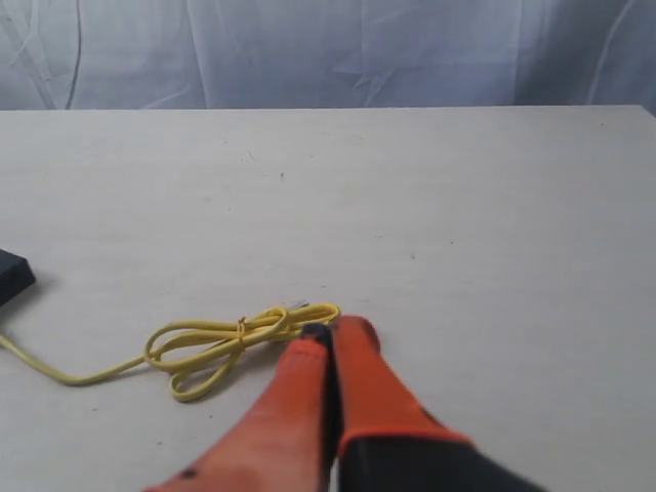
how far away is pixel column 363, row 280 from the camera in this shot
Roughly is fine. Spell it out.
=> thirty-nine centimetres
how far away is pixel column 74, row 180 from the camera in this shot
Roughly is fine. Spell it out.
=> fifty-three centimetres
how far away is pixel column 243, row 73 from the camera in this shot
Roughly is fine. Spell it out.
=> seventy-seven centimetres
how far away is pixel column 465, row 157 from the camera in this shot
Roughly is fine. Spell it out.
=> fifty-five centimetres
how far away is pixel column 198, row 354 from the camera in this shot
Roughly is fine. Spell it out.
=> thirty-two centimetres
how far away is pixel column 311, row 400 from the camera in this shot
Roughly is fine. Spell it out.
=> eight centimetres
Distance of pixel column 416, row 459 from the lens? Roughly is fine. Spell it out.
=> six centimetres
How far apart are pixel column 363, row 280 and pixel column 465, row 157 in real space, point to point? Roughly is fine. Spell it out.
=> twenty-three centimetres
